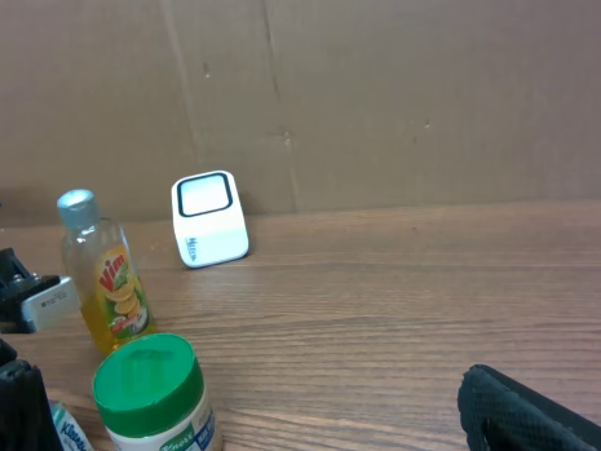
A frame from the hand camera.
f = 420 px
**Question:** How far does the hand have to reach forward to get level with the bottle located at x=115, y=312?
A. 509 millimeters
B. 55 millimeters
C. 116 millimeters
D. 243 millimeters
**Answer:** D

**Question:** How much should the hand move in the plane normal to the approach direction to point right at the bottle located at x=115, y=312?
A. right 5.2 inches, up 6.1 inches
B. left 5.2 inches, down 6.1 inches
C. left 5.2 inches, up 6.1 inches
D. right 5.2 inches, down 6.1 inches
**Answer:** B

